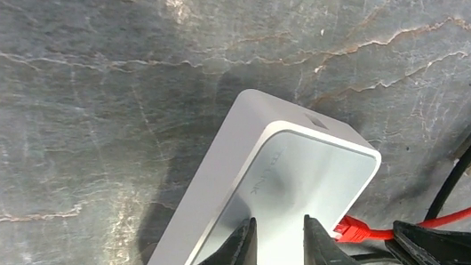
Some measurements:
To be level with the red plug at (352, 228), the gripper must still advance 1.2 inches.
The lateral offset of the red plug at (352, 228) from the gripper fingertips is 1.5 inches to the right.
